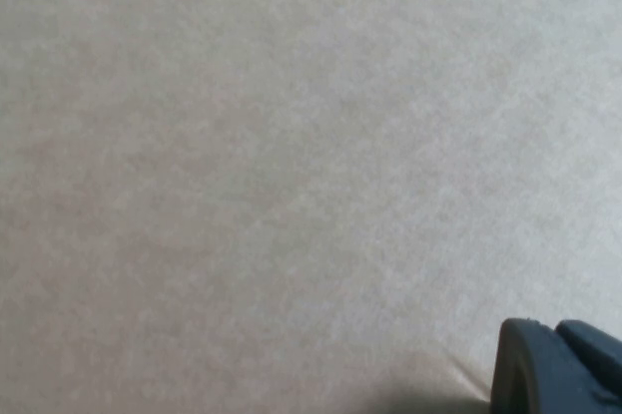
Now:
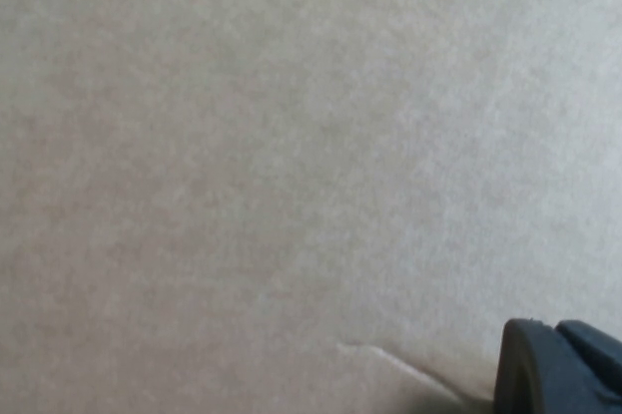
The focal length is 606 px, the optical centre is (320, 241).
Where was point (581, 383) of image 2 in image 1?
on the gripper
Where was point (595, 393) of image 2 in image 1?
on the gripper
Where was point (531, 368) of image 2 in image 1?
on the gripper
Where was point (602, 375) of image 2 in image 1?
on the gripper
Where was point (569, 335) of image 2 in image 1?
on the gripper
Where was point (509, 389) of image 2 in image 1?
on the gripper
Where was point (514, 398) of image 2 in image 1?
on the gripper
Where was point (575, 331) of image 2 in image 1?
on the gripper
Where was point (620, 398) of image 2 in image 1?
on the gripper
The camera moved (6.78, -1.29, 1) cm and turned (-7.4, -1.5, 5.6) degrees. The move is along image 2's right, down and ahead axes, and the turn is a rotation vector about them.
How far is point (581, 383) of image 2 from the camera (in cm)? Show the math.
Match in image 1: it moves with the camera, so can't triangulate
Depth ≈ 9.2 cm
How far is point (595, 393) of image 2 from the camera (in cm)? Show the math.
Match in image 1: it moves with the camera, so can't triangulate
Depth ≈ 8.9 cm
